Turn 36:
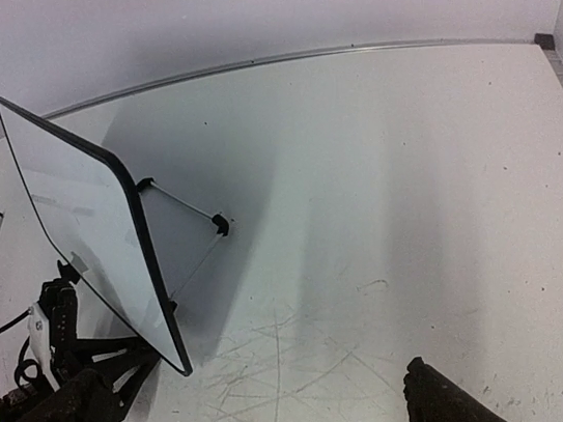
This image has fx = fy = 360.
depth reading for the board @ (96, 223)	22 cm.
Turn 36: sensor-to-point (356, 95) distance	41 cm.
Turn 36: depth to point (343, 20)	44 cm.
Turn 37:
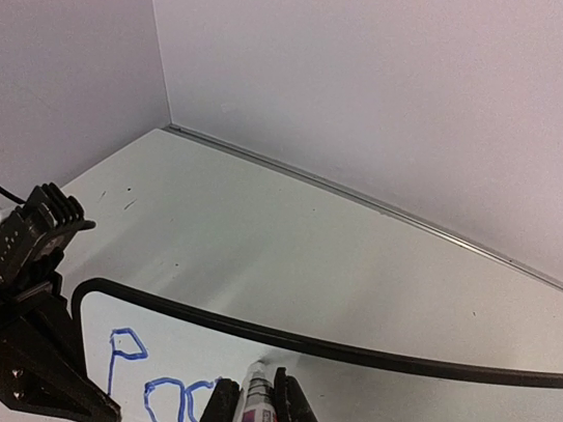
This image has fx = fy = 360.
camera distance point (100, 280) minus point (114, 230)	-32 cm.
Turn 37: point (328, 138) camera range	54 cm.
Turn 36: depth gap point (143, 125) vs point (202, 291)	15 cm.
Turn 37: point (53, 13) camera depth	42 cm.
